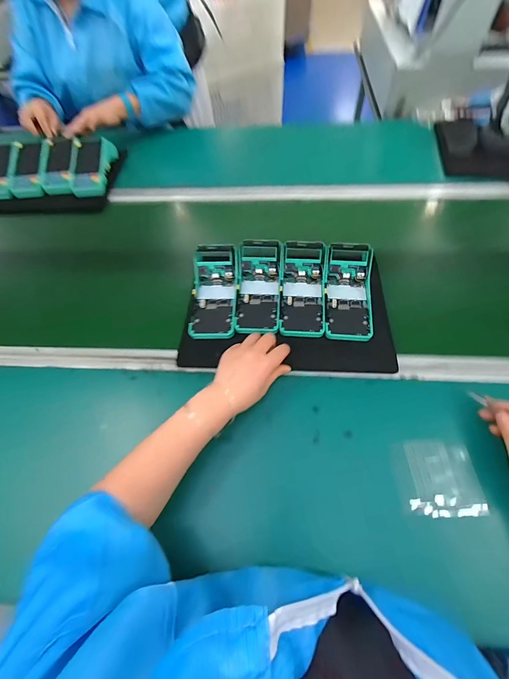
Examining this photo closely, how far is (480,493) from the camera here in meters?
0.400

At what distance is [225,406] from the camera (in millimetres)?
407

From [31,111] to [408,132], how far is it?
959 mm

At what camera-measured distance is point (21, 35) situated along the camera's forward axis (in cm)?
83.7

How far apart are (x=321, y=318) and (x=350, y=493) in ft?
0.846

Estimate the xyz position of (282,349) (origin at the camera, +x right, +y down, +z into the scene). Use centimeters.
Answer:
(4.2, 1.4, 46.8)

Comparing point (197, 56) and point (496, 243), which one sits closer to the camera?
point (496, 243)

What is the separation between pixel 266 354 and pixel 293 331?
8.4 cm

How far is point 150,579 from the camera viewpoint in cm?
25.6

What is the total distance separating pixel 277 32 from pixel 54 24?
1.115 metres

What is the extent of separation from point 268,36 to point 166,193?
1276mm

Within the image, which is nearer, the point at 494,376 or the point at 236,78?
the point at 494,376

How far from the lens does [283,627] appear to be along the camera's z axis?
0.614 ft

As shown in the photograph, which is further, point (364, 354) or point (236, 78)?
point (236, 78)

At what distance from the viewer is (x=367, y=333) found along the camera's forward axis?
0.502 metres

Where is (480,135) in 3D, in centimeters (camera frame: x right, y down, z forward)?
(54.5, -49.3, 76.3)

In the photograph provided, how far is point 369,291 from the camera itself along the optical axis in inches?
21.17

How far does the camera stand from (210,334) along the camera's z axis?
51.9 centimetres

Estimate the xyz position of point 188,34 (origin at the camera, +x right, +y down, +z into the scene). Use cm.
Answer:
(-23.0, -105.9, 109.6)

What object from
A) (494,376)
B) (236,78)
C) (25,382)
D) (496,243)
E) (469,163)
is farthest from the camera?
(236,78)

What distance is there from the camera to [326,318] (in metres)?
0.523

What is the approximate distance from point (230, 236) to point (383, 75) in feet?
2.172

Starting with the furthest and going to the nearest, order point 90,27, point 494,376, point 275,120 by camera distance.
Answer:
point 275,120 → point 90,27 → point 494,376
